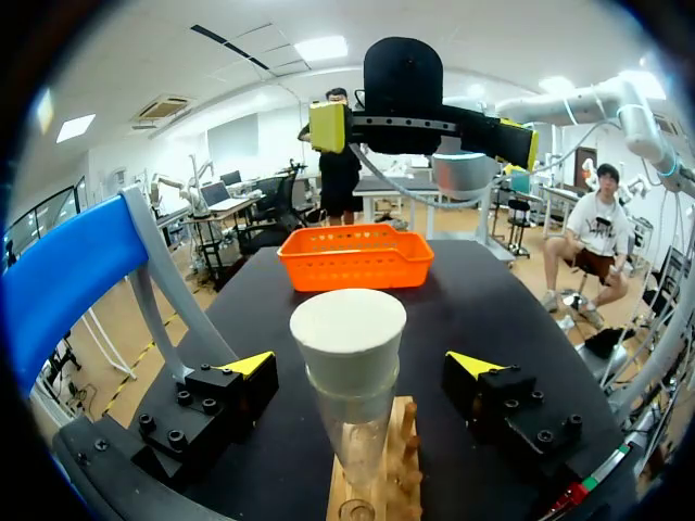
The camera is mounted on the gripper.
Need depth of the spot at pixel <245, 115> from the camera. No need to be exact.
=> 14 feet
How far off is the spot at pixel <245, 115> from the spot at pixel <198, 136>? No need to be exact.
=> 5 feet
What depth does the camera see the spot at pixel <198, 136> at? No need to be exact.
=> 14 feet
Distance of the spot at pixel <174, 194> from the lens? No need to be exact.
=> 12 feet
